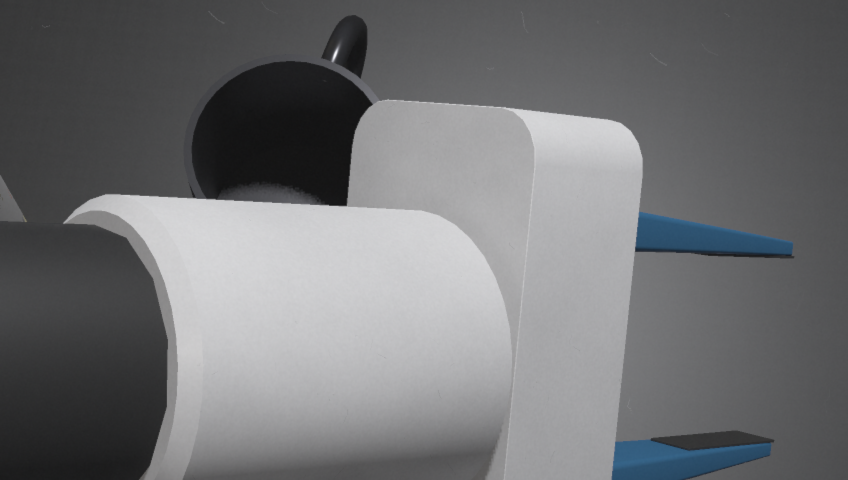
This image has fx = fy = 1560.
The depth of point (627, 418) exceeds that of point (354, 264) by 0.34 meters.
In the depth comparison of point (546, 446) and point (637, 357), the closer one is point (546, 446).
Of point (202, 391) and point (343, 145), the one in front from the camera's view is point (202, 391).
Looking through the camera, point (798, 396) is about 0.64 meters away.
